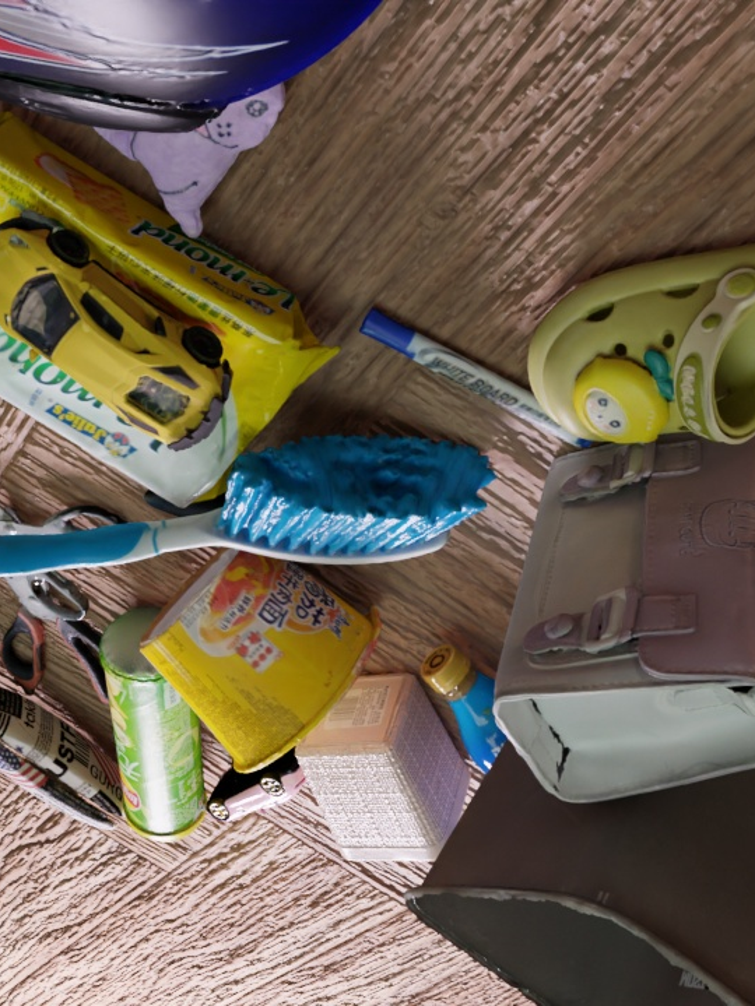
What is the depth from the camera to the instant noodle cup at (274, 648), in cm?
85.7
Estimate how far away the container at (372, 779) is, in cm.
93.1
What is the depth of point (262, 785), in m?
1.002
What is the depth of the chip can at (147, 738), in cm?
100.2
